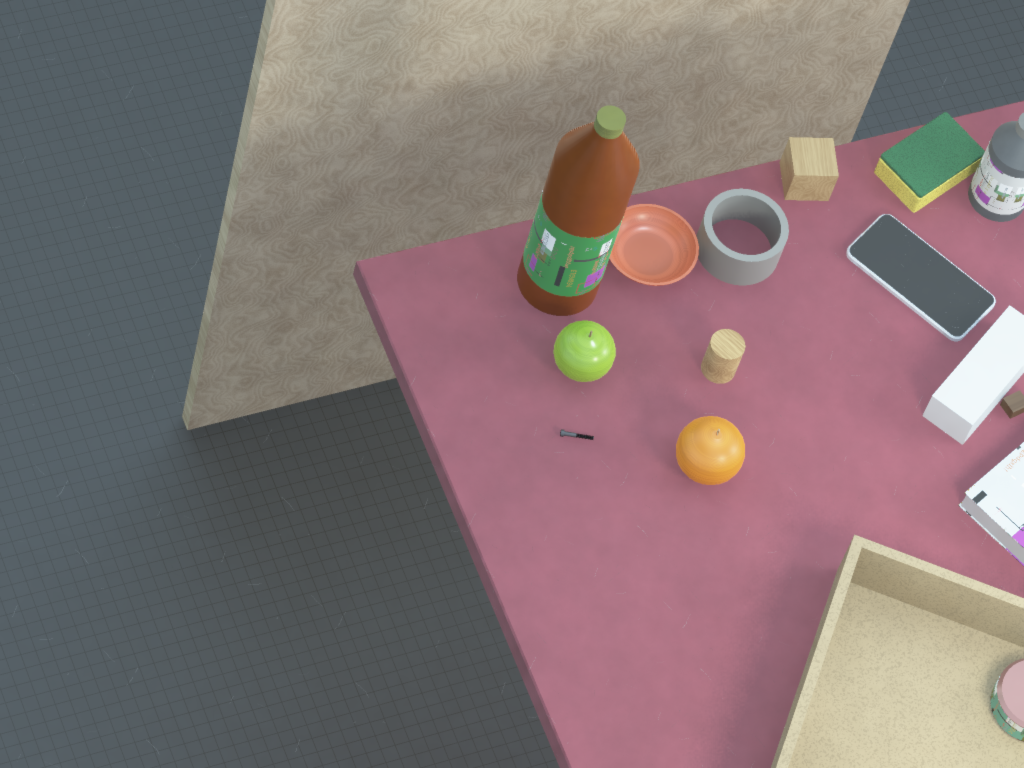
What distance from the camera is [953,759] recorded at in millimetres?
4444

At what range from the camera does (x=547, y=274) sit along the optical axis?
4583 millimetres

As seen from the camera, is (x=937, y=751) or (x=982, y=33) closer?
(x=937, y=751)

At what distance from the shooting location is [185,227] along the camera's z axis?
5576 mm

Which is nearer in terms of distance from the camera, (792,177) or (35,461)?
(792,177)

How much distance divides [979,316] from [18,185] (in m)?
1.425

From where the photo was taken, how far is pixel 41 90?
5.646 m

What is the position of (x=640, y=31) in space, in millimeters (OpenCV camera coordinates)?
(147, -402, 4994)

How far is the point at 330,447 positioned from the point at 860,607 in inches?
43.67

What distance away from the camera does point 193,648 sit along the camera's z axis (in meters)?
5.272

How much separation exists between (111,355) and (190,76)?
1.448ft

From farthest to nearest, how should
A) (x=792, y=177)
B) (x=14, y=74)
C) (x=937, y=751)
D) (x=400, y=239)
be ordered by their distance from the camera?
(x=14, y=74) → (x=400, y=239) → (x=792, y=177) → (x=937, y=751)

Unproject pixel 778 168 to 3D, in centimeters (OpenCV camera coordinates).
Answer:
(29.1, -23.6, 478.7)

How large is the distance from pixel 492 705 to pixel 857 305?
33.56 inches

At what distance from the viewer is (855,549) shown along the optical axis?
14.655 feet

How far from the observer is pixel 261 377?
17.643 ft

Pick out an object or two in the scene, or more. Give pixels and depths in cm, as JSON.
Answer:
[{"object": "block", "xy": [809, 169], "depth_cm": 473.2}, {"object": "bottle", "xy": [579, 215], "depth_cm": 447.7}]

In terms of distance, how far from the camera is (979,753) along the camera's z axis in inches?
175.28
